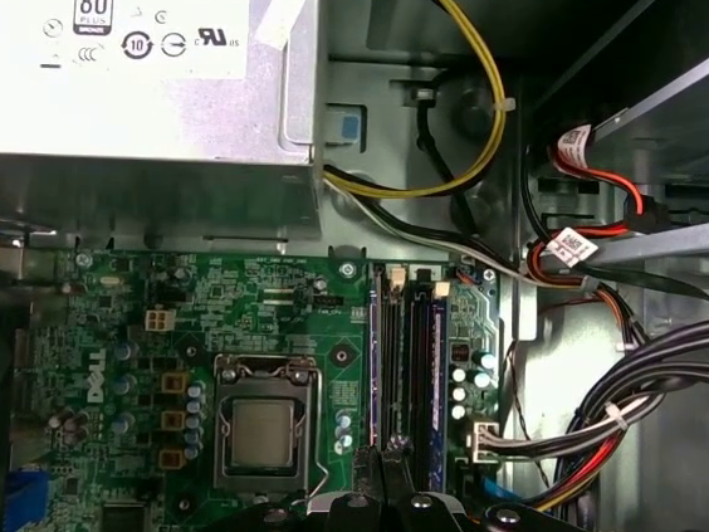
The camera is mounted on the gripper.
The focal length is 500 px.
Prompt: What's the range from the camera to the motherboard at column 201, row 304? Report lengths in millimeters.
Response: about 249 mm

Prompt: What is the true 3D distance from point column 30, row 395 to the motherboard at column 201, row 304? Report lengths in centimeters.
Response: about 9.5 cm

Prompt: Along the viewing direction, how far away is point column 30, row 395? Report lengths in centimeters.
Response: about 24.2 cm

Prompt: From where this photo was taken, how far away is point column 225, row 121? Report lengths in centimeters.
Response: about 11.3 cm

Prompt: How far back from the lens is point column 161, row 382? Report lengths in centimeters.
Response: about 23.8 cm

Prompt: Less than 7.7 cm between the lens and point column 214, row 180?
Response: no

